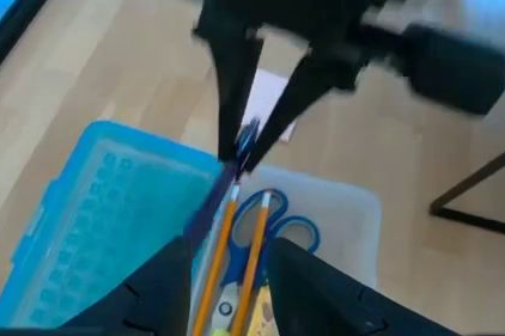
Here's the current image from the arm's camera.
<question>Forward distance along the tool axis, fingertips to the thin orange pencil @ [214, 269]?</question>
<answer>I'd say 190 millimetres.</answer>
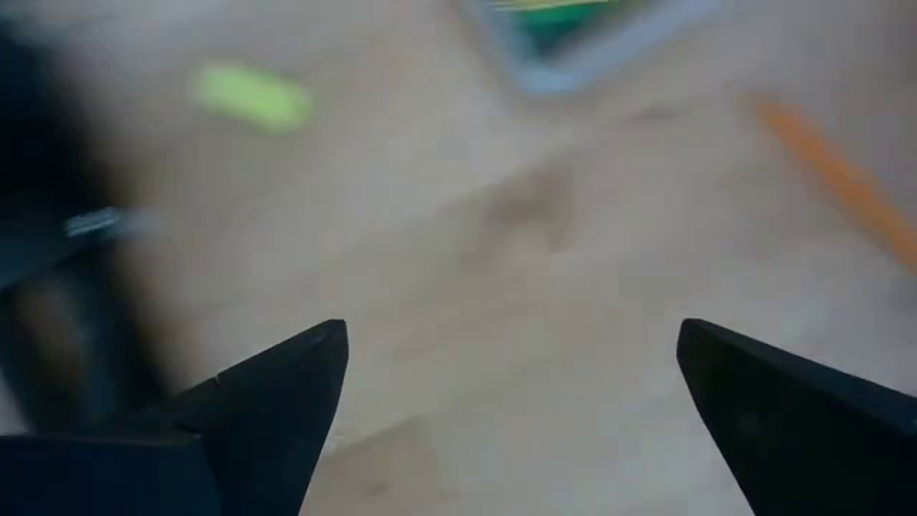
<question>Forward distance along the tool axis, fingertips to the small yellow-green eraser?</question>
<answer>I'd say 156 millimetres.</answer>
